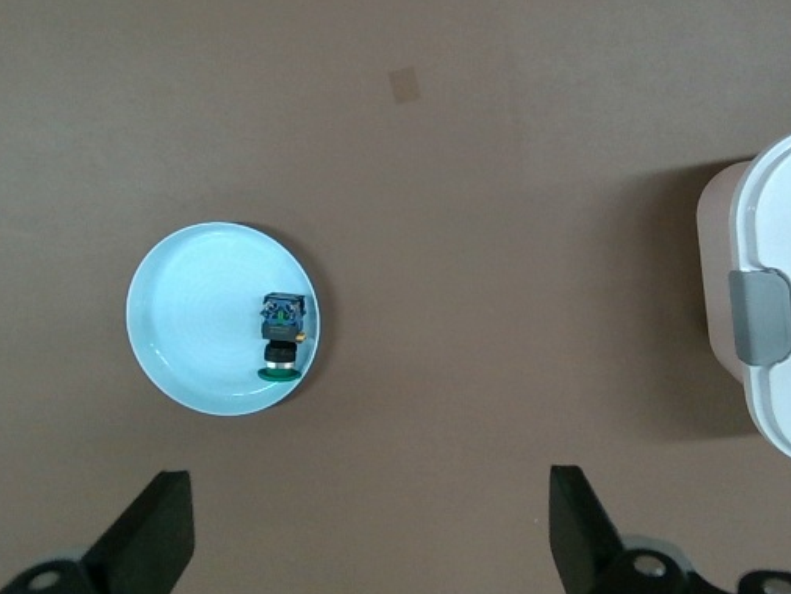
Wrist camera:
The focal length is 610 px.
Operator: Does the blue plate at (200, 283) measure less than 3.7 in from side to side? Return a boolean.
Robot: false
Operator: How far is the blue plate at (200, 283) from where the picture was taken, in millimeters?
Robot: Roughly 575 mm from the viewpoint.
